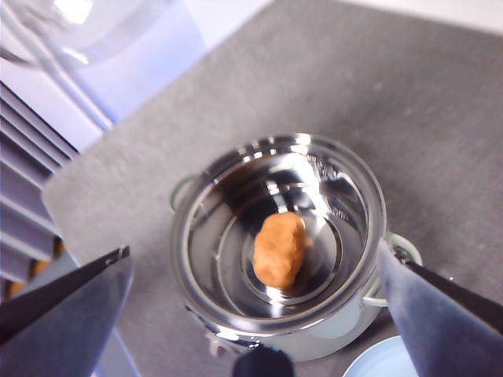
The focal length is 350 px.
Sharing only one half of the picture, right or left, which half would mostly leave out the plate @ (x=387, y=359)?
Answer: left
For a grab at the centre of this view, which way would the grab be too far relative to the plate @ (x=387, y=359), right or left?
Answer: left
